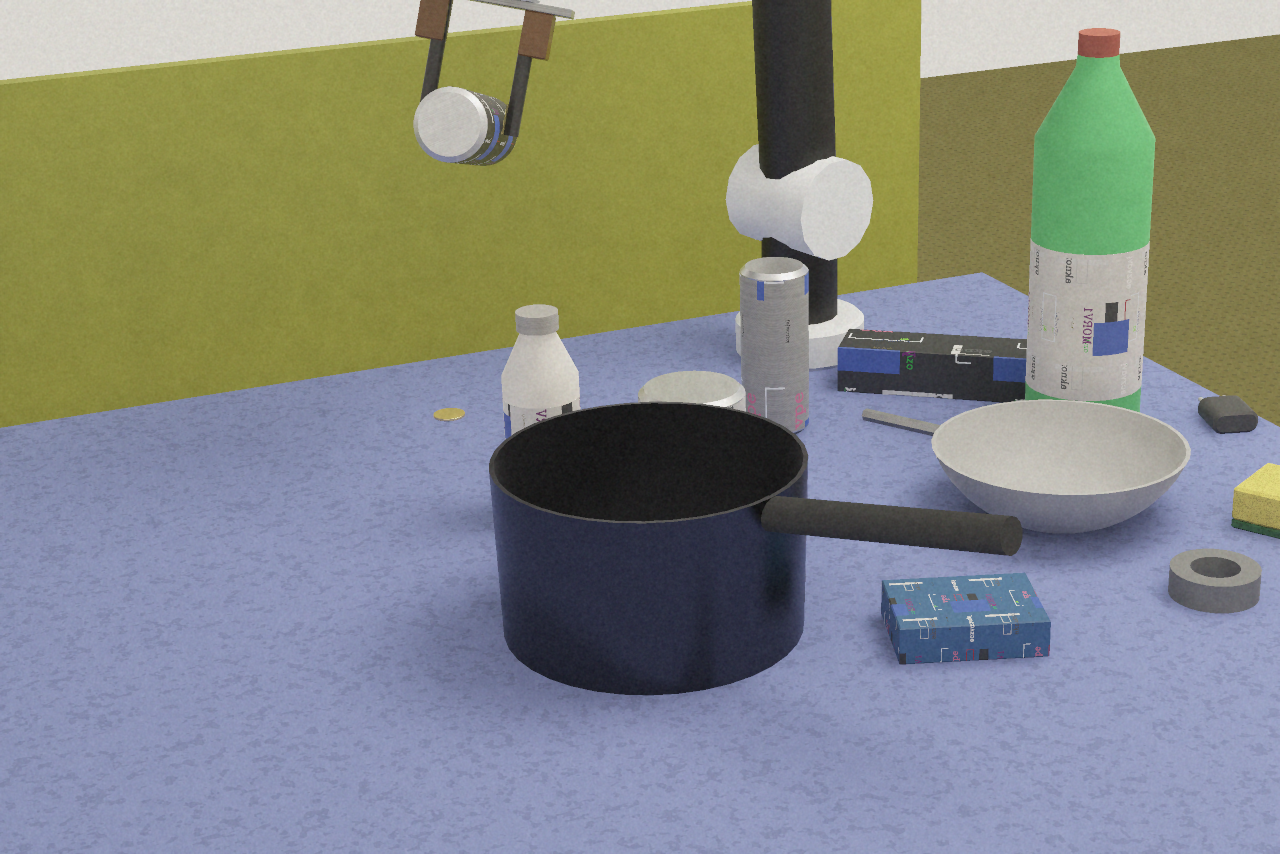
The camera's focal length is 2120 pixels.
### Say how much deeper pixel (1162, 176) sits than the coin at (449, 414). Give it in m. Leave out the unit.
3.8

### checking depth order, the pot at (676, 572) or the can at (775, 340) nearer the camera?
pot

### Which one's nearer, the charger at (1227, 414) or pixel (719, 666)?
pixel (719, 666)

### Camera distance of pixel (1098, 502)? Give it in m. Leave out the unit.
1.4

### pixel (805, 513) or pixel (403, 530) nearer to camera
pixel (805, 513)

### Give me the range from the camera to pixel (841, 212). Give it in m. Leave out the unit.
1.8

